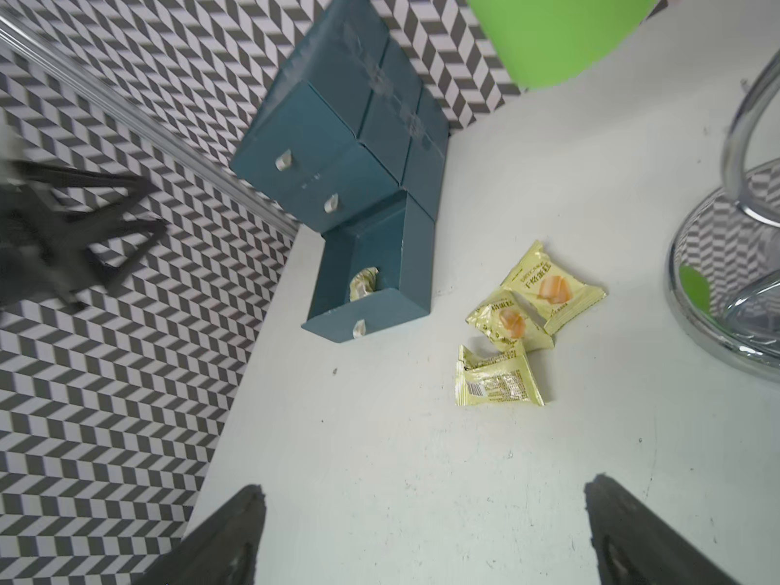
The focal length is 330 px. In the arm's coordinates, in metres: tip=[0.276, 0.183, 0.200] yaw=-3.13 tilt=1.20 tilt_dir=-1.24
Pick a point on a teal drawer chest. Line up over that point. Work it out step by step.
Teal drawer chest: pixel (318, 146)
Spot straight below the gripper: (591, 531)
Gap right in the picture ~ -0.153 m
Gap up in the picture ~ 0.358 m
Picture right, in the arm's axes = (cos(yaw), sin(yaw)) = (cos(-3.13), sin(-3.13)) = (-1.000, -0.012)
Picture up, in the arm's axes = (-sin(yaw), cos(yaw)) = (0.012, -1.000)
Move = gap right * picture right + gap up * picture up = -0.153 * (-1.000, -0.012) + 0.358 * (0.012, -1.000) = (0.157, -0.356) m
Goal = tip + move = (0.276, 0.183) + (0.157, -0.356) = (0.433, -0.173) m
Distance to move = sqrt(0.157**2 + (-0.356)**2) = 0.389 m
Lined up to begin with (within 0.02 m)? 0.389 >= 0.02, so no
